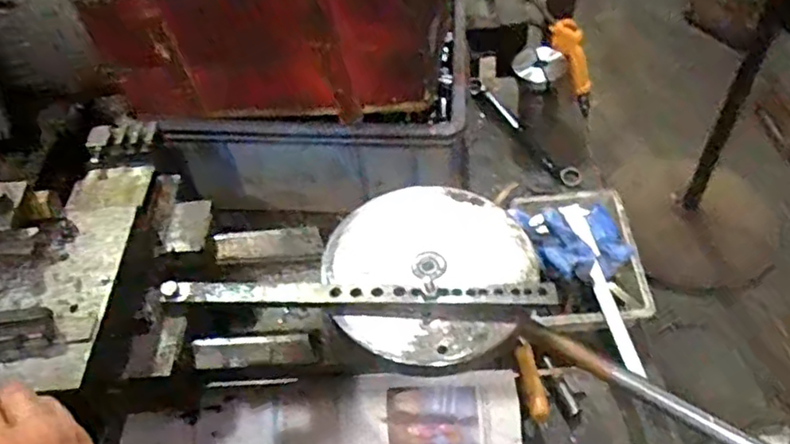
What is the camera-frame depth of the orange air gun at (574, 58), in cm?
97.8
